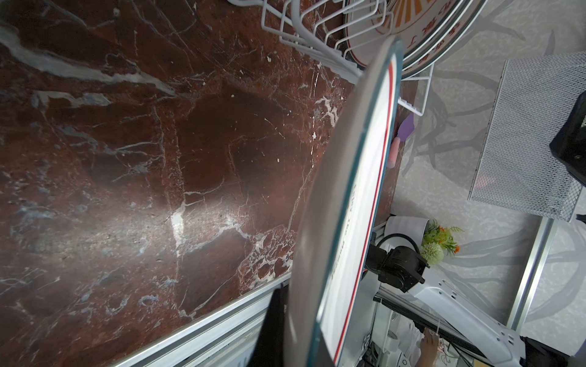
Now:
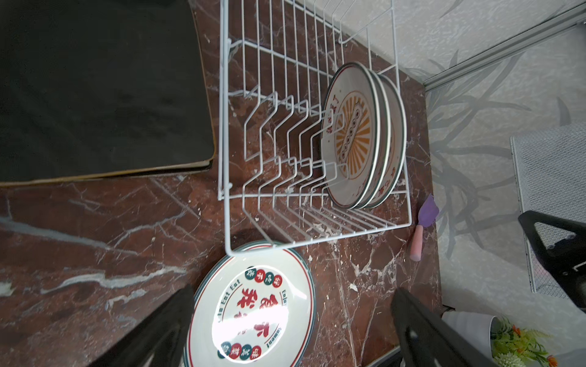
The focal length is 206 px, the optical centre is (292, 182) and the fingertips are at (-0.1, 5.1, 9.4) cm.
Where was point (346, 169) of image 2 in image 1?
[389, 20]
